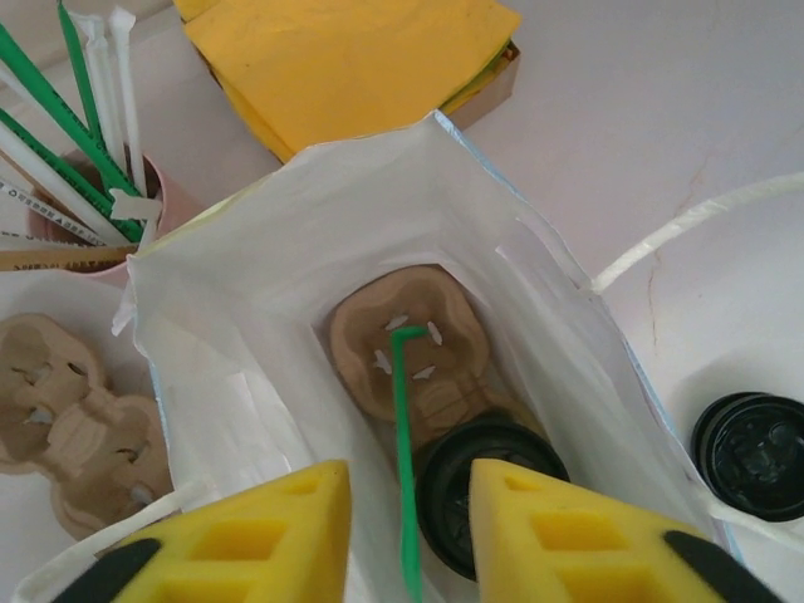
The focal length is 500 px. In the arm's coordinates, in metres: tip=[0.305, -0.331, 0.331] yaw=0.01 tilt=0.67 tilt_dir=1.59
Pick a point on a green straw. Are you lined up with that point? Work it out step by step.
Green straw: pixel (400, 415)
Where the gripper would land if it went straight down: (413, 432)
Gap right in the picture ≈ -0.010 m
Gap up in the picture ≈ 0.012 m
Picture right, in the arm's axes = (cos(yaw), sin(yaw)) = (cos(0.01), sin(0.01)) = (1.000, 0.010)
Picture up, in the arm's axes = (-sin(yaw), cos(yaw)) = (-0.010, 1.000)
Move = gap right · picture right + gap up · picture up = -0.010 · (1.000, 0.010) + 0.012 · (-0.010, 1.000) = (-0.010, 0.012) m
Goal = tip + move = (0.305, -0.331) + (-0.010, 0.012) = (0.295, -0.319) m
Distance to move = √((-0.010)² + 0.012²) = 0.016 m
Lined up (within 0.02 m)? 0.016 < 0.02, so yes
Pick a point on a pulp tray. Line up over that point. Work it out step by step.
Pulp tray: pixel (408, 346)
Where the gripper would land if it went straight down: (413, 432)
Gap right in the picture ≈ -0.003 m
Gap up in the picture ≈ 0.066 m
Picture right, in the arm's axes = (cos(yaw), sin(yaw)) = (cos(0.01), sin(0.01)) = (1.000, 0.010)
Picture up, in the arm's axes = (-sin(yaw), cos(yaw)) = (-0.010, 1.000)
Move = gap right · picture right + gap up · picture up = -0.003 · (1.000, 0.010) + 0.066 · (-0.010, 1.000) = (-0.004, 0.066) m
Goal = tip + move = (0.305, -0.331) + (-0.004, 0.066) = (0.301, -0.265) m
Distance to move = √((-0.004)² + 0.066²) = 0.066 m
Lined up before moving (within 0.02 m)? 0.066 ≥ 0.02, so no
